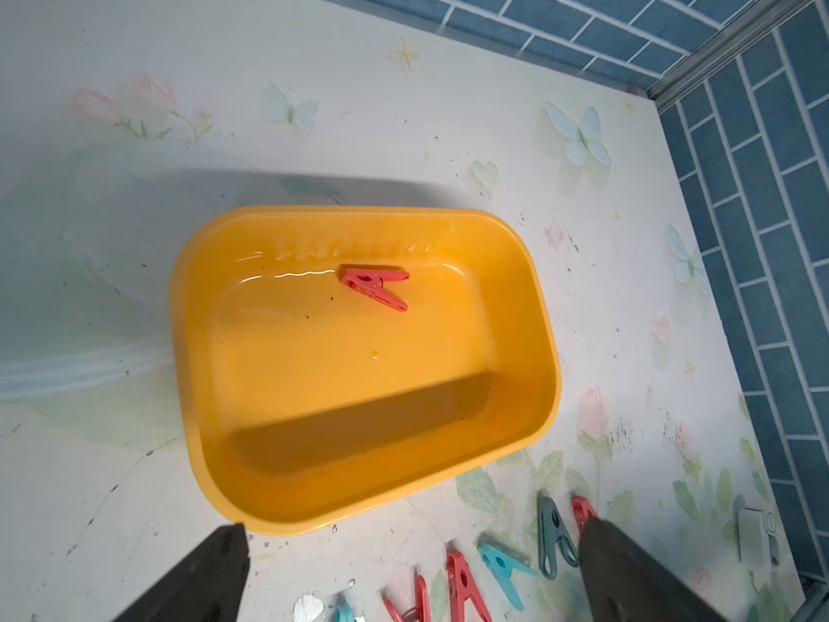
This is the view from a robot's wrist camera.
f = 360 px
[request] Which direction, right or left, would a camera pan that heads away from the dark teal clothespin at (553, 532)?
[reply] Left.
[request] Between the dark teal clothespin at (553, 532) and the image centre, which has the larger pixel x-coordinate, the centre or the object?
[reply] The object.
